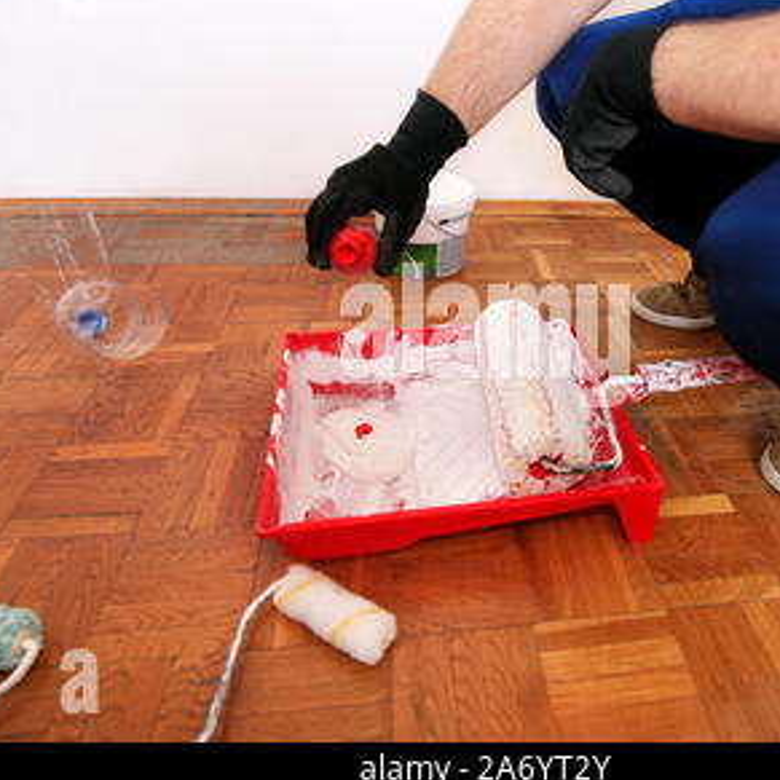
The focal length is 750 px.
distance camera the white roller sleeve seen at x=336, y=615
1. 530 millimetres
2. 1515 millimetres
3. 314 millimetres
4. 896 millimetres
1

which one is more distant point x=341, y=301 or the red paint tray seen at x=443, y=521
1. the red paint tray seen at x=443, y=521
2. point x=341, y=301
2

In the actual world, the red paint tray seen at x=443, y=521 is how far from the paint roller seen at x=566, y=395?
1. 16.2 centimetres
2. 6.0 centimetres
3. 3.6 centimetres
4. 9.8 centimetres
1

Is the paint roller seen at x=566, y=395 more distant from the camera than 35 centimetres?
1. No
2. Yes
2

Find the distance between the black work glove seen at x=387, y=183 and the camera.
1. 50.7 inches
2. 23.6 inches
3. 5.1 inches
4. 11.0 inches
2

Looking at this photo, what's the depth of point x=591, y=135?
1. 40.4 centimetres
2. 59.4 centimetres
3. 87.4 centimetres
2

